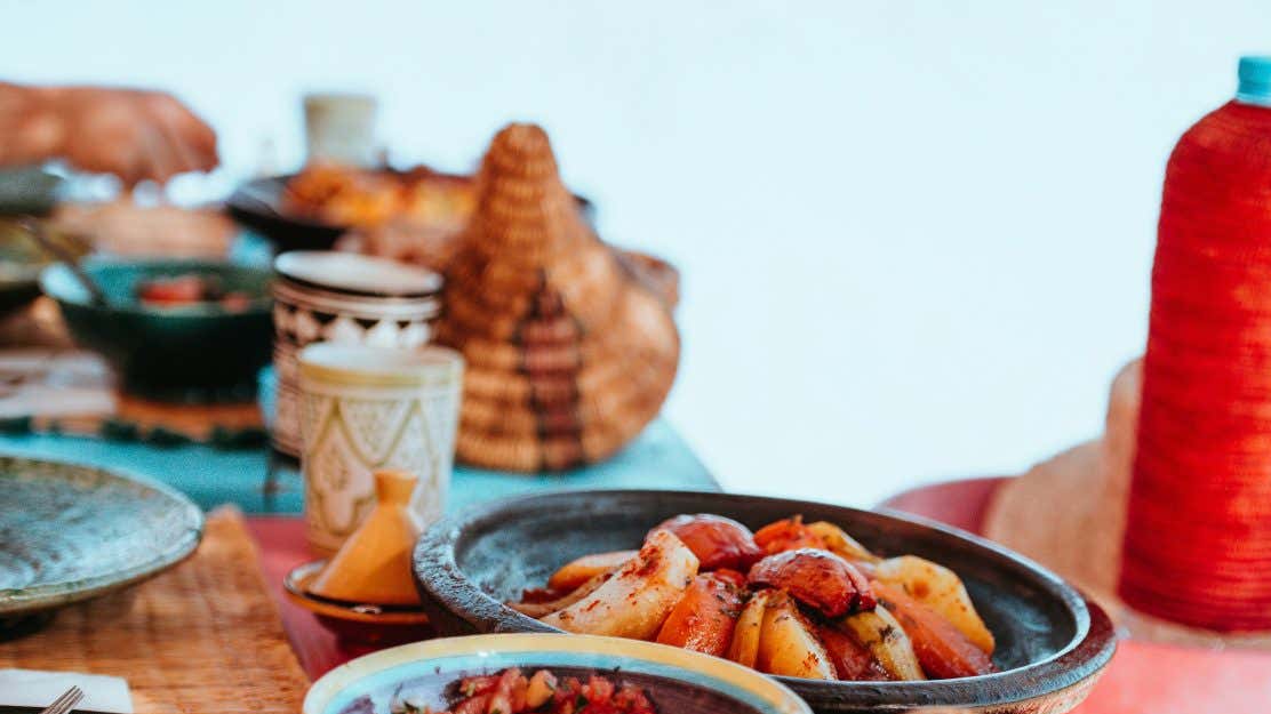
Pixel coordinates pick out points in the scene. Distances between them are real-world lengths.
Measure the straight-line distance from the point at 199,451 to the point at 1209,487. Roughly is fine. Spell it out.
Two feet

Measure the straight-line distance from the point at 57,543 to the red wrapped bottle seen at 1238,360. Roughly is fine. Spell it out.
Two feet

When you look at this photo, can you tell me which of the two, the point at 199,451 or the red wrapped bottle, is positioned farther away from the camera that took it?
The point at 199,451

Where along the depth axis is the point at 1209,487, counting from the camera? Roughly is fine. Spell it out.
Four feet

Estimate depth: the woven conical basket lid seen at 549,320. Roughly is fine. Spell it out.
Five feet

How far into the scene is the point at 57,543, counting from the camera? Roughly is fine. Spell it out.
Four feet

